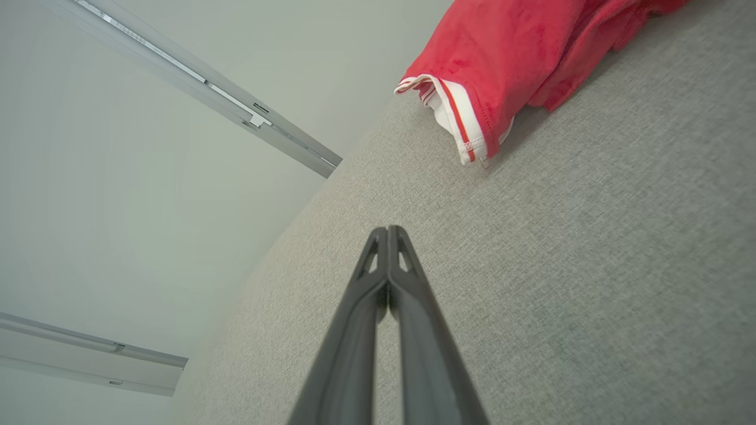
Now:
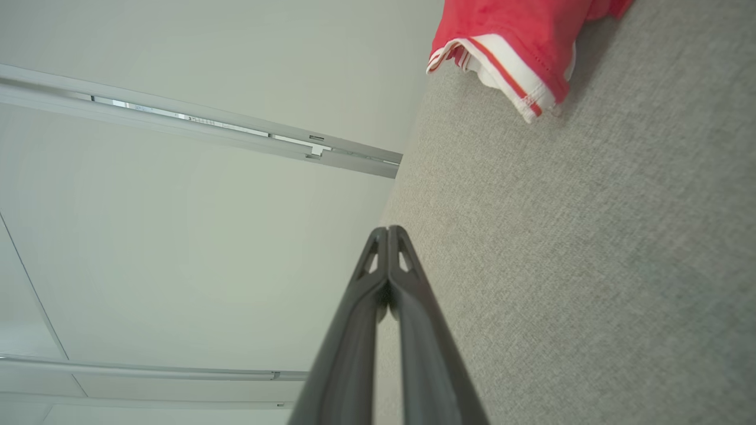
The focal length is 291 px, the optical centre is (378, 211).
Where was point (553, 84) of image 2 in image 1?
[489, 141]
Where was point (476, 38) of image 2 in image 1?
[444, 81]
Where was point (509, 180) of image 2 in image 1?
[432, 207]
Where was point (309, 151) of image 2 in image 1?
[248, 118]
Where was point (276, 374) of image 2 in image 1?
[119, 347]
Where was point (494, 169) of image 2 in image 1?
[423, 194]
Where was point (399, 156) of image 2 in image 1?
[338, 158]
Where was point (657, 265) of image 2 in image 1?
[520, 298]
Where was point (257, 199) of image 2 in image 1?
[170, 147]
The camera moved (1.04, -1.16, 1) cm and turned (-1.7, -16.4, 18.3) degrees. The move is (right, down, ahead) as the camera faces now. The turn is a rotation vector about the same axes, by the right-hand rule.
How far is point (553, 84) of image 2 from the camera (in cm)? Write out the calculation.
Same point in image 1: (489, 141)
Lens distortion: small
With the camera's turn undone = (489, 141) rotated by (1.7, 16.4, -18.3) degrees = (563, 69)
Disparity in y = 69 - 84 = -15 px
Pixels from centre = 69 - 211 = -142 px
Depth = (focal length × move down - pixels from centre × move ahead) / disparity = (291 × (-1.16) - (-142) × 1) / (-15) = (-337.56 - (-142)) / (-15) = -195.56 / (-15) = 13.0 cm
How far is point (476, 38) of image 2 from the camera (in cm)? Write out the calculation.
Same point in image 1: (444, 81)
Lens distortion: small
With the camera's turn undone = (444, 81) rotated by (1.7, 16.4, -18.3) degrees = (487, 28)
Disparity in x = 487 - 476 = 11 px
Pixels from centre = 487 - 378 = 109 px
Depth = (focal length × move right - pixels from centre × move ahead) / disparity = (291 × 1.04 - 109 × 1) / 11 = (302.64 - 109) / 11 = 193.64 / 11 = 17.6 cm
